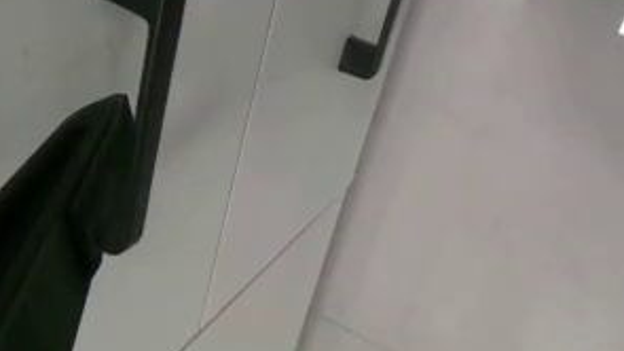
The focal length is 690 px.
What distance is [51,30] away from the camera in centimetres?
15.5

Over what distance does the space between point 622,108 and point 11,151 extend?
0.494m

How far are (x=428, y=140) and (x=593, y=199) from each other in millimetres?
148

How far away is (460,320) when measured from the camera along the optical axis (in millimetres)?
670

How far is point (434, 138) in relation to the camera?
2.003 feet

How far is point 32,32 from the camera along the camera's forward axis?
0.493ft

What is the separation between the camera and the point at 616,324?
606mm

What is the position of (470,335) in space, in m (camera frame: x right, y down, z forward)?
(0.155, 0.156, 0.672)

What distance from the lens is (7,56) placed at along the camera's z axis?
146 millimetres

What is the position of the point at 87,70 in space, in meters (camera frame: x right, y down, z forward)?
(-0.055, -0.026, 0.176)

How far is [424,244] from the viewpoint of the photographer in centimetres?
65.5

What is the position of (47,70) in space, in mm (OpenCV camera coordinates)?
(-59, -24, 160)

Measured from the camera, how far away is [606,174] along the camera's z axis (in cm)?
56.1

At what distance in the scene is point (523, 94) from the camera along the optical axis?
22.26 inches
